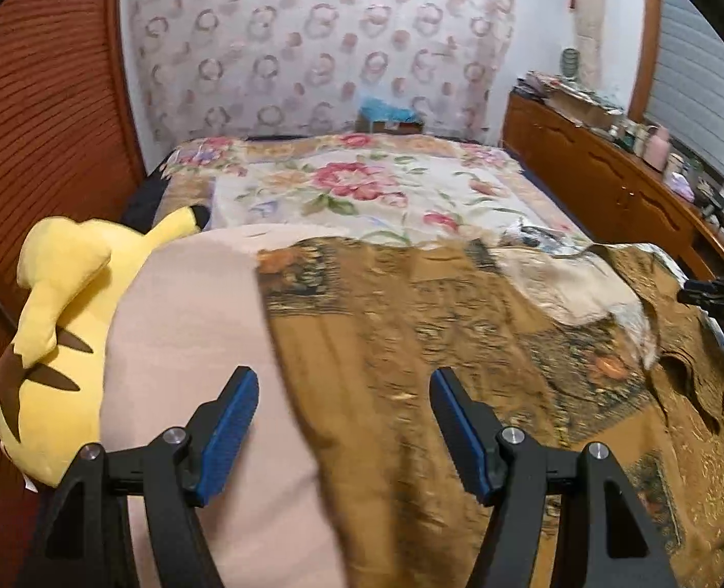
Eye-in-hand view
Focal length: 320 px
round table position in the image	not in view
